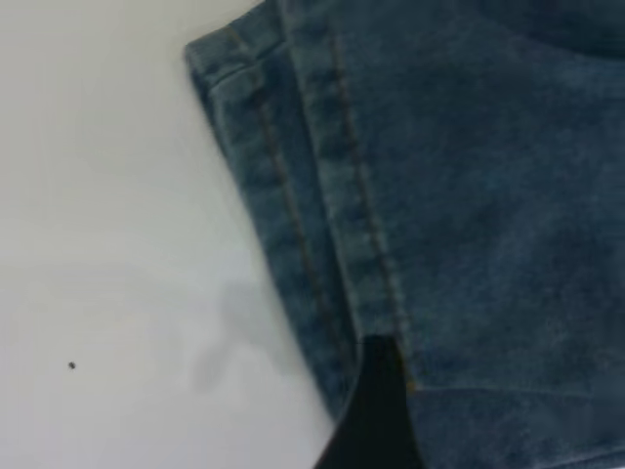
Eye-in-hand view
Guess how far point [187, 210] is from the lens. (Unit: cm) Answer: 32.0 cm
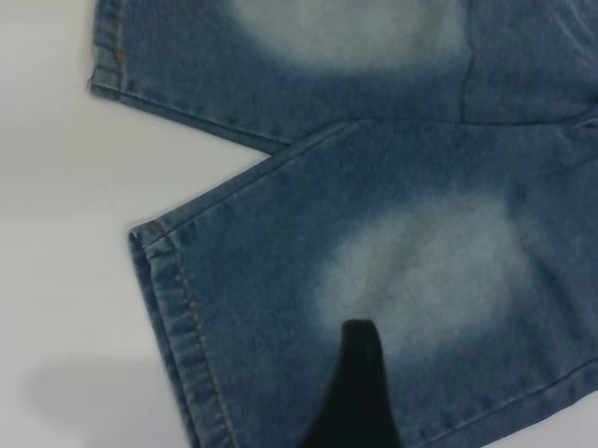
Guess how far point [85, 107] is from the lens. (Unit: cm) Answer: 26.8 cm
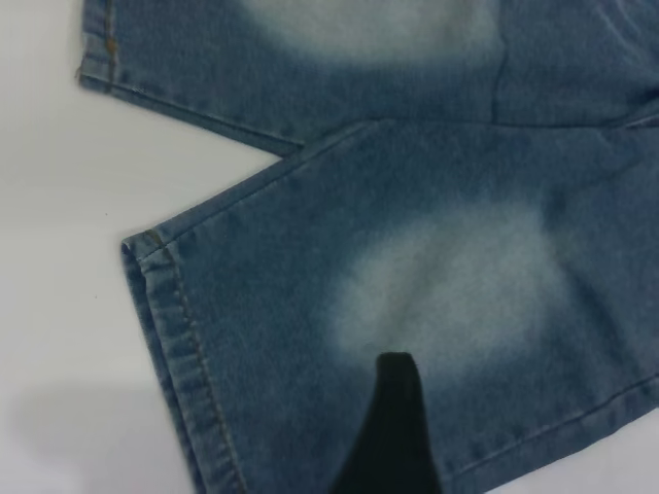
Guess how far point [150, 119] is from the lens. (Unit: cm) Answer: 26.9 cm
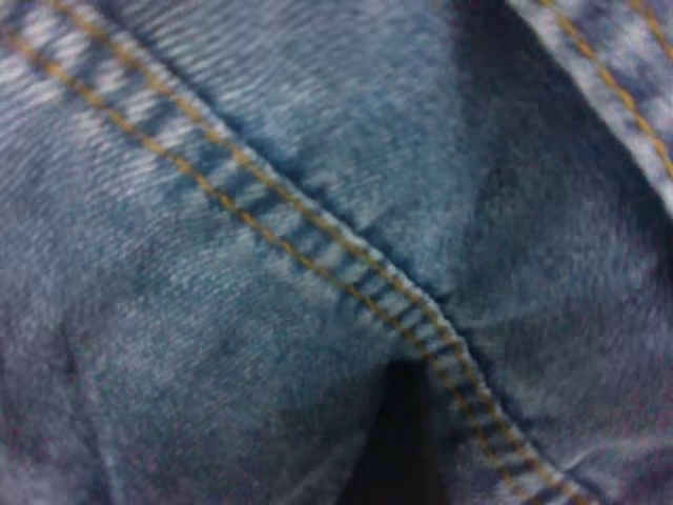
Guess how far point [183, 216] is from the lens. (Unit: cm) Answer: 12.4 cm
